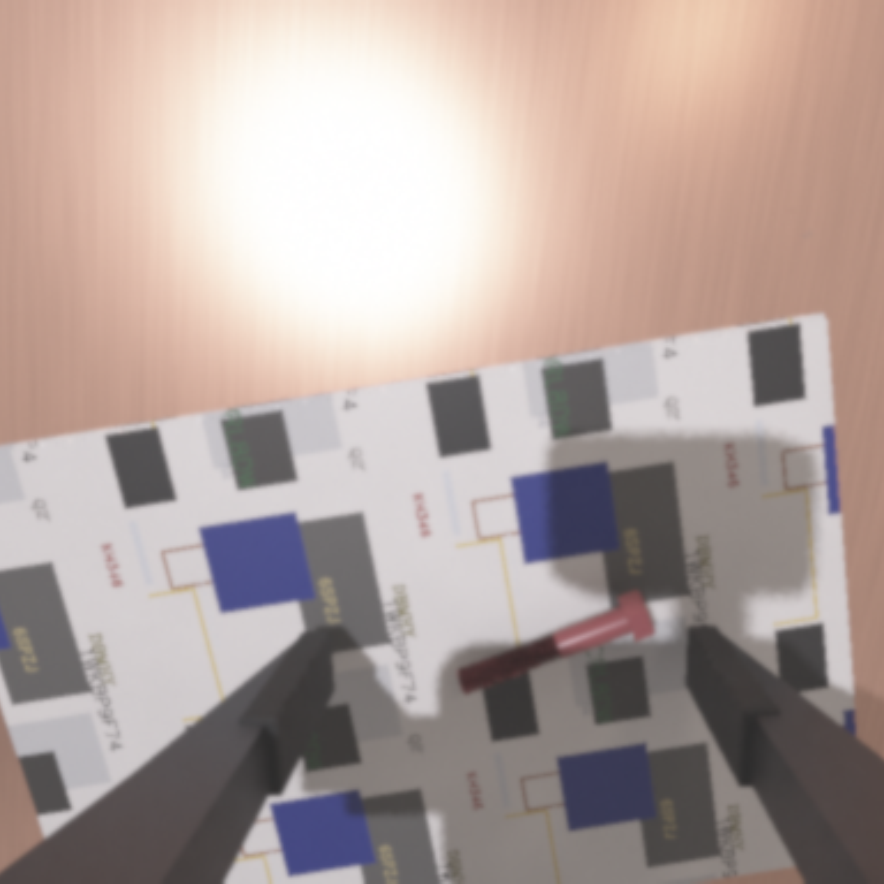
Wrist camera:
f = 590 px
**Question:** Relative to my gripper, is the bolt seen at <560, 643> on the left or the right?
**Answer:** Hmm, right.

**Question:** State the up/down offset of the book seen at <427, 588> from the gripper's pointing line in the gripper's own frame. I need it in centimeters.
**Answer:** Just 1.3 cm up.

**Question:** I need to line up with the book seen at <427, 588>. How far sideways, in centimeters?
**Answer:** I'd say 1.8 cm left.

